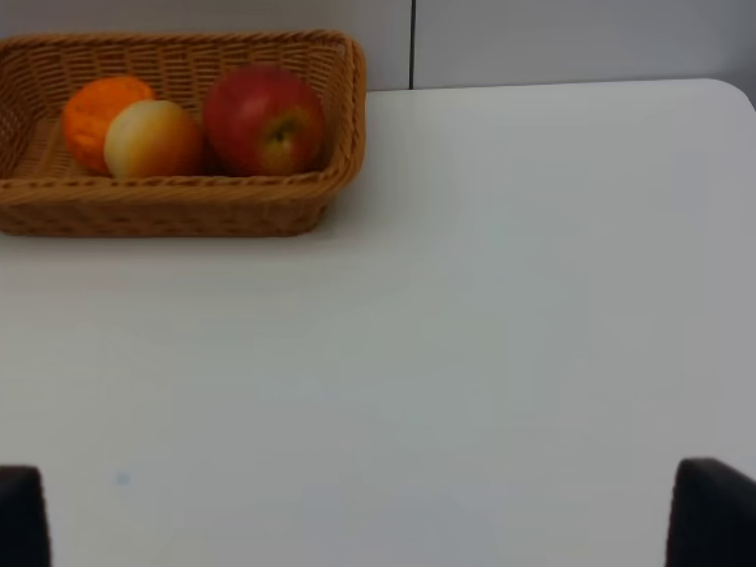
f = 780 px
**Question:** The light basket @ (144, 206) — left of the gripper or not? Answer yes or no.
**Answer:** yes

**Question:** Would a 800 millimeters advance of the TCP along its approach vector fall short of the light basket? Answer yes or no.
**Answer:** no

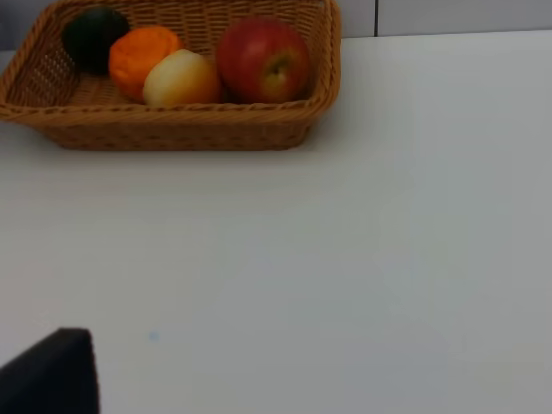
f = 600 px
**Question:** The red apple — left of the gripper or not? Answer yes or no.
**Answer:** yes

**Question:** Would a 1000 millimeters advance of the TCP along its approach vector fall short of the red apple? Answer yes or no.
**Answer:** no

